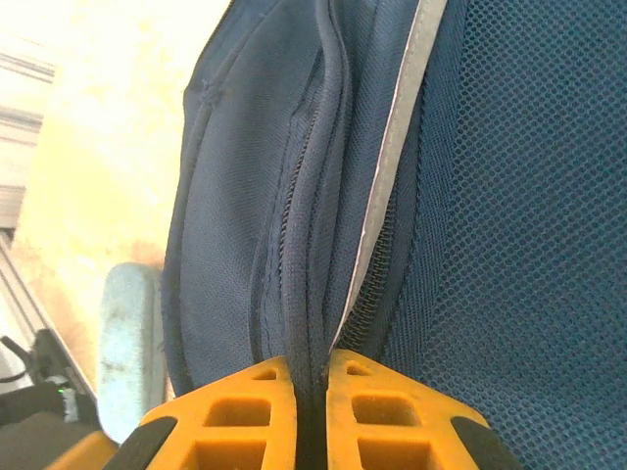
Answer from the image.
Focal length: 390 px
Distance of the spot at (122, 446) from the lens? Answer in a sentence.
The camera's distance to the spot at (122, 446) comes out to 5.5 cm.
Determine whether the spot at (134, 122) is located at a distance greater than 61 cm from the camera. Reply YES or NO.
NO
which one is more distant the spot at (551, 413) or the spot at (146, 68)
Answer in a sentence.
Depth comparison of the spot at (551, 413) and the spot at (146, 68): the farther is the spot at (146, 68).
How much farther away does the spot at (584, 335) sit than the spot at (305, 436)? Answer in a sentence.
The depth of the spot at (584, 335) exceeds that of the spot at (305, 436) by 3.2 cm.
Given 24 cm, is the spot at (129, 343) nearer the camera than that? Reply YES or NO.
NO
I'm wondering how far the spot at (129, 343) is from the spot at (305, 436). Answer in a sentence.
A string stretched from the spot at (305, 436) to the spot at (129, 343) would measure 29.8 cm.
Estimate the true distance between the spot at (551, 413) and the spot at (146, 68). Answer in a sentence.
The actual distance between the spot at (551, 413) and the spot at (146, 68) is close to 40.6 cm.
